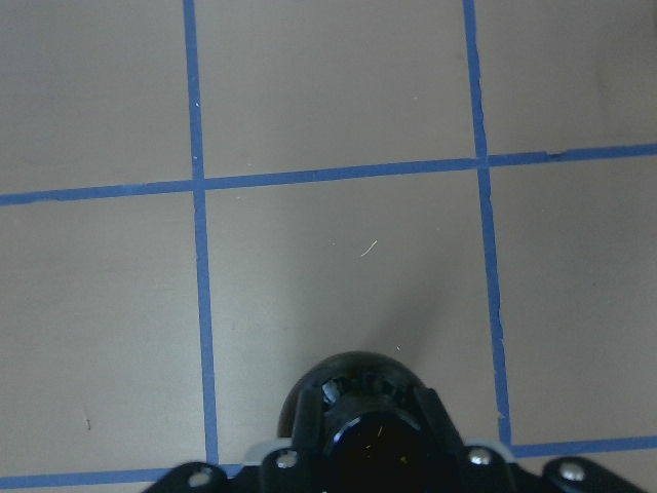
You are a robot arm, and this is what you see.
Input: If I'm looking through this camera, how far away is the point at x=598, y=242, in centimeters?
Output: Depth: 39.6 centimeters.
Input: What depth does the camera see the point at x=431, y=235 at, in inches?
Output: The depth is 15.7 inches.
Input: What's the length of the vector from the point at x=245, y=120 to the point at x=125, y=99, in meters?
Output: They're about 0.108 meters apart.
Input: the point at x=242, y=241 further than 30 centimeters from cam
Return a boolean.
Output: true
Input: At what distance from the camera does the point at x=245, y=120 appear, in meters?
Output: Depth: 0.410 meters.
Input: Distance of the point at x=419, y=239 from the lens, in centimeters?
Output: 40.0 centimeters or so.
